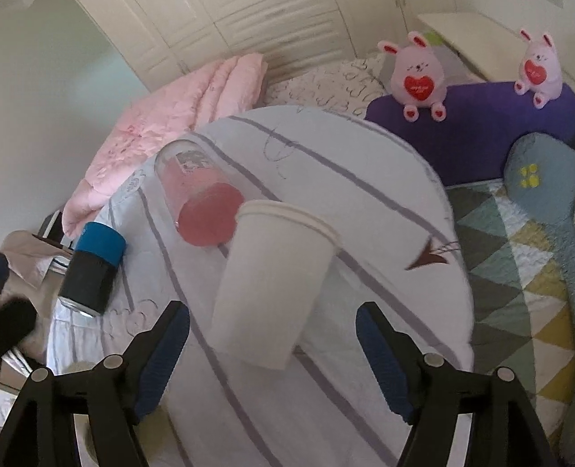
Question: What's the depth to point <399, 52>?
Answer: Maybe 15.4 inches.

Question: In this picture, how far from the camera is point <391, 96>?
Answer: 19.5 inches or so.

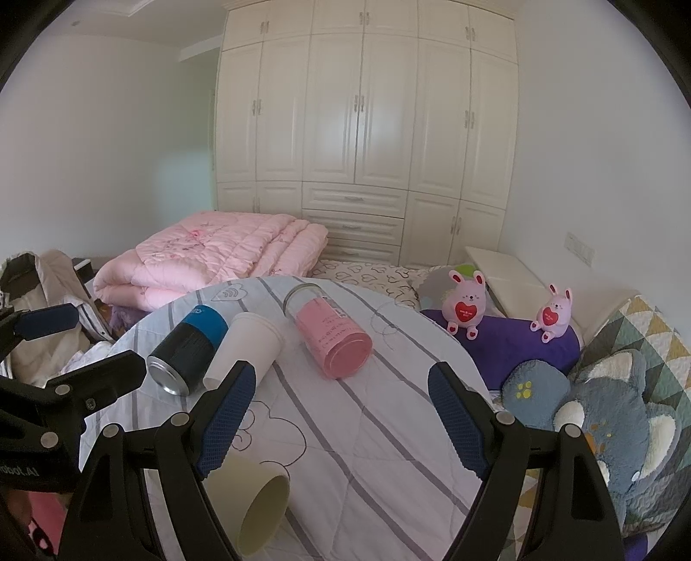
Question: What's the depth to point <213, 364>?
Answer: Maybe 9.8 inches.

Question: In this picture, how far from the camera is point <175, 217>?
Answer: 98.8 inches or so.

